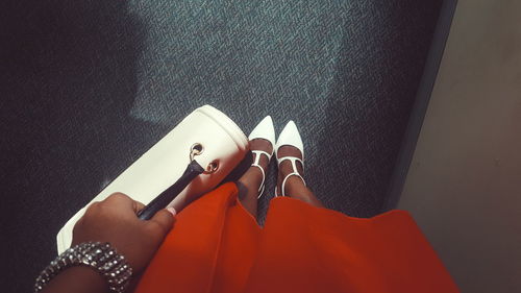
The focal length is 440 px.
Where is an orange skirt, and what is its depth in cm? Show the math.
Pixel: (292, 252)
Opposite edges: (160, 246), (436, 255)
Span in the image = √((436 − 160)² + (255 − 246)²) = 276 px
Real span ≈ 38.6 cm
Depth = focal length × real span / span in the image = 440 × 38.6 / 276 = 61.5 cm
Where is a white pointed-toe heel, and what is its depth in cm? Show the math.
Pixel: (267, 136)
Opposite edges: (258, 197), (266, 116)
Span in the image = √((266 − 258)² + (197 − 116)²) = 81 px
Real span ≈ 18.7 cm
Depth = focal length × real span / span in the image = 440 × 18.7 / 81 = 101.6 cm
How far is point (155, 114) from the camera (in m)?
1.028
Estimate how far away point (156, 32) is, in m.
1.025
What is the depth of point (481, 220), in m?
0.662
